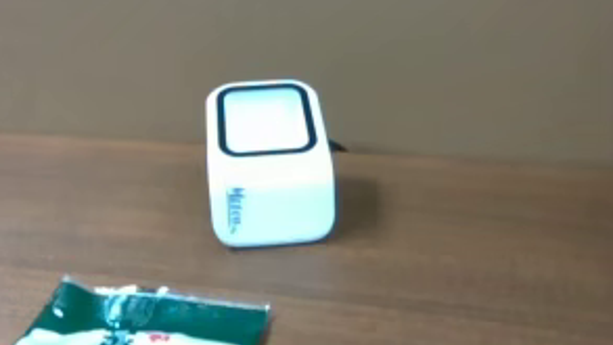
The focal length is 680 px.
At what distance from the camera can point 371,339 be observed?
0.399m

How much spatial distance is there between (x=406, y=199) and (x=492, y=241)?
8.7cm

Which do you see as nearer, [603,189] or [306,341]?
[306,341]

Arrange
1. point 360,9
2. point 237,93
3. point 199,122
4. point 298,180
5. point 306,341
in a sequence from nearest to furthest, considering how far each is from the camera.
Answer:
point 306,341 → point 298,180 → point 237,93 → point 360,9 → point 199,122

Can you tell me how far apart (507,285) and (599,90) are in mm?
229

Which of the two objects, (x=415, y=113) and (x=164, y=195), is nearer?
(x=164, y=195)

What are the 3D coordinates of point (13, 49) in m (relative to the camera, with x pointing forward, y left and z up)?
(0.668, 0.290, 0.123)

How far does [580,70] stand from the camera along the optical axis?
0.573 meters

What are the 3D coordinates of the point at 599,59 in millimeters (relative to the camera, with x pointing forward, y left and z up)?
(565, -245, 95)

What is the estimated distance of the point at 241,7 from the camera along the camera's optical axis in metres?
0.605

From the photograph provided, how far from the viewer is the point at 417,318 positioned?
0.416 meters

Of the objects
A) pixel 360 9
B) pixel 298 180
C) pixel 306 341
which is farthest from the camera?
pixel 360 9

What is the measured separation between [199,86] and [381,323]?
32.7 cm

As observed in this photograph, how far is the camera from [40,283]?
18.10 inches

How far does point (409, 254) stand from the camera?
480mm

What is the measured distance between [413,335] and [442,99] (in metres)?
0.268

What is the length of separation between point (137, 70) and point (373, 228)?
0.291m

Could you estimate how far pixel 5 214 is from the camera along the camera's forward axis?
0.551 m

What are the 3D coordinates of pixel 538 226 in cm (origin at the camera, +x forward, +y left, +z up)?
(50.9, -17.4, -4.1)

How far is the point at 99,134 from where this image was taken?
69.3cm

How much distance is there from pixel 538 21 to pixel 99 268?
39.8 cm

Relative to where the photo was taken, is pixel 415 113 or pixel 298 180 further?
pixel 415 113

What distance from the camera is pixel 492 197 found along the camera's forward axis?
1.825ft
